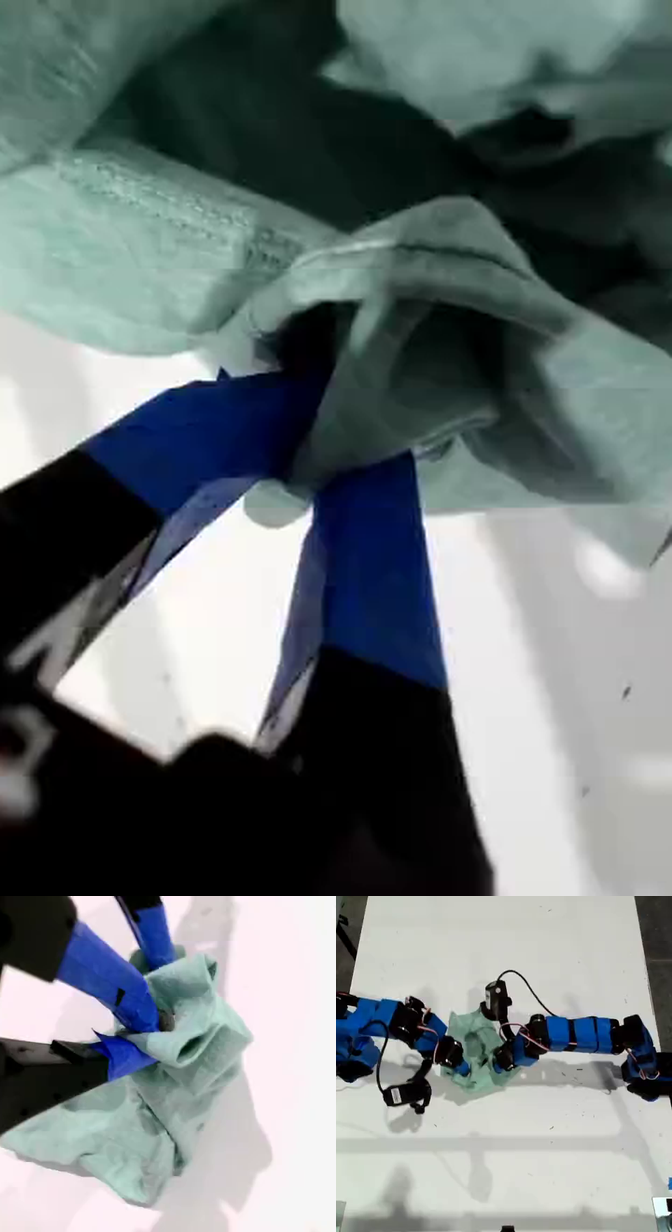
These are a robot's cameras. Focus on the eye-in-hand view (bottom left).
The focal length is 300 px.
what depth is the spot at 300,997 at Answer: About 18.1 cm.
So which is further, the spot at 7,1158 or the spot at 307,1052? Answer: The spot at 7,1158, by depth.
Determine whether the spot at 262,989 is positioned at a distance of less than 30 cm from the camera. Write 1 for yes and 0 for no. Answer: 1
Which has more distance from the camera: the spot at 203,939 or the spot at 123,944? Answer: The spot at 123,944, by depth.
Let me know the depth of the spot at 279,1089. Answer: Roughly 17.1 cm from the viewpoint.
